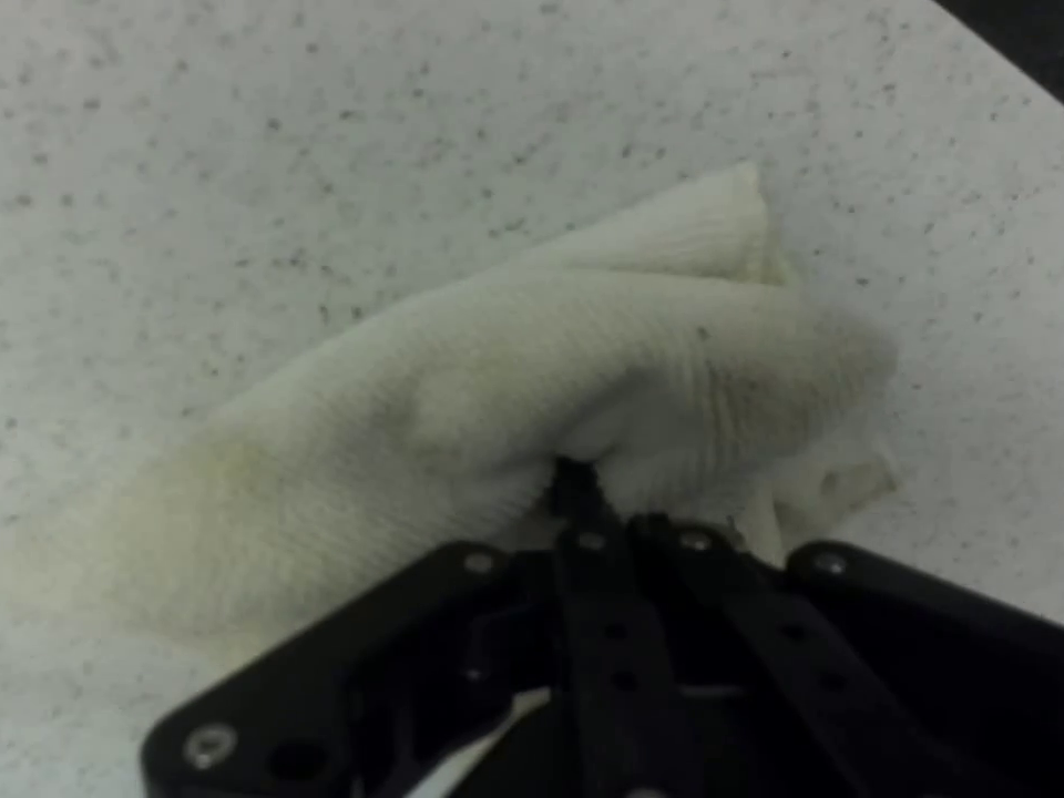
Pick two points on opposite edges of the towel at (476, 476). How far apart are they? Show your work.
Real span ≈ 15.7 cm
Edge pixels: (121, 623), (859, 318)
Span in the image = √((859 - 121)² + (623 - 318)²) = 799 px
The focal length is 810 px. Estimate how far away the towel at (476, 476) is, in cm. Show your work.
Depth = focal length × real span / span in the image = 810 × 15.7 / 799 = 15.9 cm
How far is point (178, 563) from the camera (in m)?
0.153
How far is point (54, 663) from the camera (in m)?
0.174
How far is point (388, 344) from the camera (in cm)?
14.8
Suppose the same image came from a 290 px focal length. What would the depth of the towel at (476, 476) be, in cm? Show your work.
Depth = focal length × real span / span in the image = 290 × 15.7 / 799 = 5.7 cm
